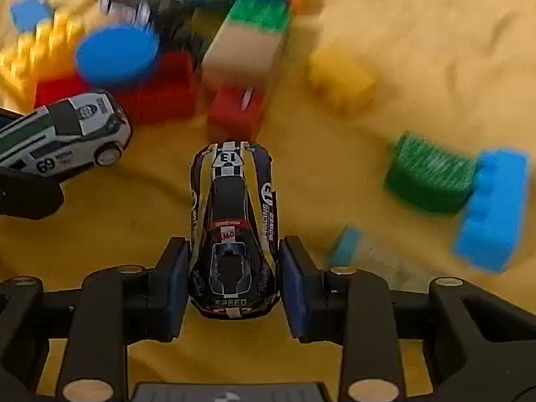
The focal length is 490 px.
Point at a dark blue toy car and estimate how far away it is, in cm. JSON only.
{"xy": [234, 227], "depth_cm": 13.6}
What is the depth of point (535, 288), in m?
0.172
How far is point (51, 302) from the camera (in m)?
0.086
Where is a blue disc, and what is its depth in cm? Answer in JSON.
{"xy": [117, 54], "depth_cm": 21.6}
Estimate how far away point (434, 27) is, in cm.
26.4
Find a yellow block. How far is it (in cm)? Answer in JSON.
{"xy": [342, 80], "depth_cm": 22.6}
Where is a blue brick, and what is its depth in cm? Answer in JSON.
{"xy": [495, 211], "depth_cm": 17.1}
